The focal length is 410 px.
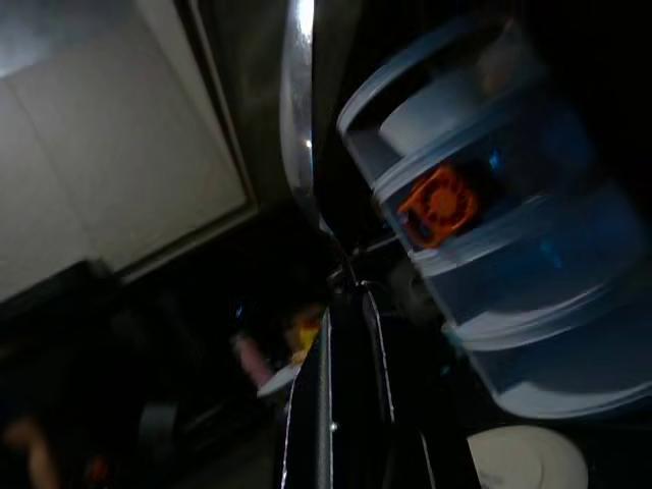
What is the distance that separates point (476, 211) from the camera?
44.2 centimetres

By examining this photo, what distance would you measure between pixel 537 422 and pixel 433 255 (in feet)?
0.760

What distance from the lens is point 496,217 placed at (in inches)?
17.16

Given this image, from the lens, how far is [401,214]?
0.484 metres

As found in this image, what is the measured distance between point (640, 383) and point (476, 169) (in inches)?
10.39

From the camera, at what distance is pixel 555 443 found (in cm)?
42.6

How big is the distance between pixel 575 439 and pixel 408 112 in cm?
38.8

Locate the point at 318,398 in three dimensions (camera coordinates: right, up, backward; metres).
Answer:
(-0.001, -0.028, -0.071)

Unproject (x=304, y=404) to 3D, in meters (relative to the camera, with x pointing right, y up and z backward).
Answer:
(-0.003, -0.029, -0.072)

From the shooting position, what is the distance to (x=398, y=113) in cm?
47.3

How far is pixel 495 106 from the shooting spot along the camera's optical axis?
43.1 cm

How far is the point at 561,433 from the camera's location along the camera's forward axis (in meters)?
0.438

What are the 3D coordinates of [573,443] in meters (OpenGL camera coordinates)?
(0.252, -0.209, -0.415)

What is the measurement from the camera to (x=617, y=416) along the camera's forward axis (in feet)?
1.361

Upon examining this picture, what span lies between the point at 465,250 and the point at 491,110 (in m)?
0.150

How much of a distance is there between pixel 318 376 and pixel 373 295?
0.077ft

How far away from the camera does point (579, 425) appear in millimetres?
435
